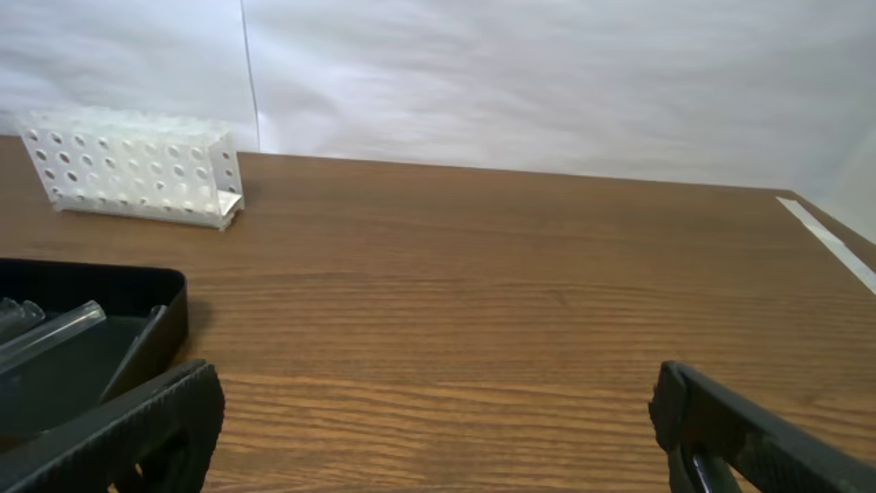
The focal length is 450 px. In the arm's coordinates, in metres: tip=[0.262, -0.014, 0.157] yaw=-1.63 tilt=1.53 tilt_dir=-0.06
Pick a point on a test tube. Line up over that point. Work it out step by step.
Test tube: at (84, 317)
Spot straight below the gripper: below the image
Error right in the image ≈ -0.247 m
Error up in the image ≈ 0.177 m
Image right, in the arm's axes = (cos(yaw), sin(yaw)) = (cos(-1.63), sin(-1.63)) = (-0.059, -0.998)
Image up, in the arm's axes = (-sin(yaw), cos(yaw)) = (0.998, -0.059)
Move = error right × image right + error up × image up = -0.247 × (-0.059, -0.998) + 0.177 × (0.998, -0.059) = (0.191, 0.236) m
New position = tip + move = (0.262, -0.014) + (0.191, 0.236) = (0.453, 0.222) m
Length of the move = √(0.191² + 0.236²) = 0.304 m
Already lined up (within 0.02 m)? 0.304 ≥ 0.02, so no
